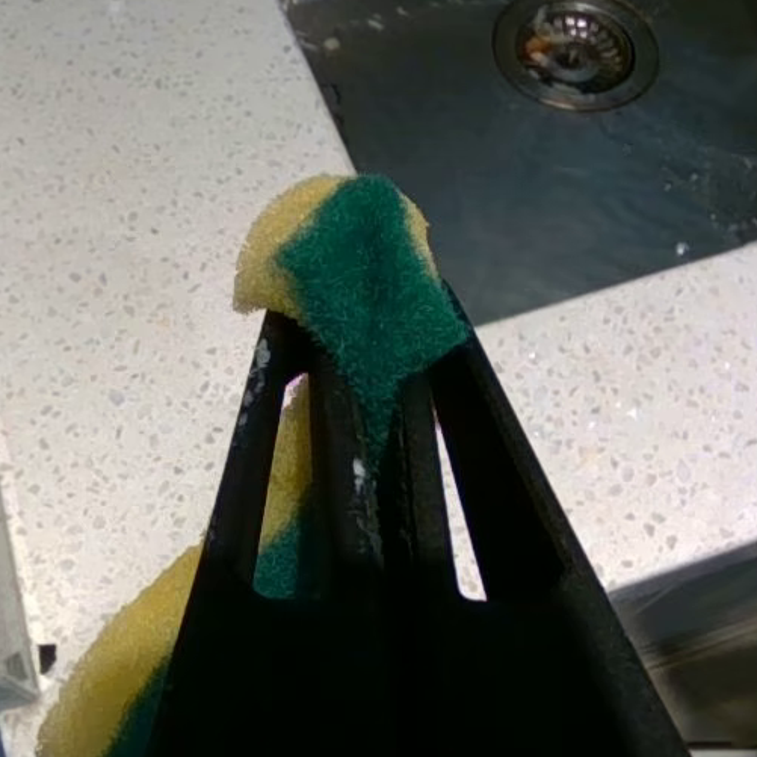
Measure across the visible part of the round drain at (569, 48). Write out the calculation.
Actual span ≈ 11.3 cm
Endpoints: (494, 48), (656, 48)
Span in the image = 656 − 494 = 162 px
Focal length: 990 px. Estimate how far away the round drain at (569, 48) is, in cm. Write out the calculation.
Distance = focal length × actual span / span in the image = 990 × 11.3 / 162 = 69.1 cm
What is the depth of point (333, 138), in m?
0.391
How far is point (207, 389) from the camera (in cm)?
32.7
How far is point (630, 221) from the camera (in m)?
0.608
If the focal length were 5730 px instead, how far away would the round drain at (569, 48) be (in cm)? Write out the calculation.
Distance = focal length × actual span / span in the image = 5730 × 11.3 / 162 = 399.7 cm
